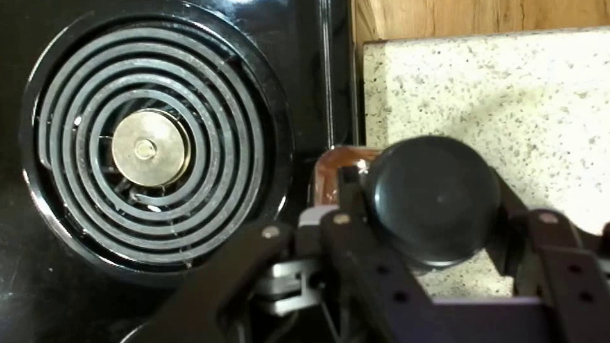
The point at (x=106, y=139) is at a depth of 15 inches.
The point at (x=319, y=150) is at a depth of 14 inches.
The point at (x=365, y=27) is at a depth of 16 inches.
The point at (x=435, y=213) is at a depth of 6 inches.
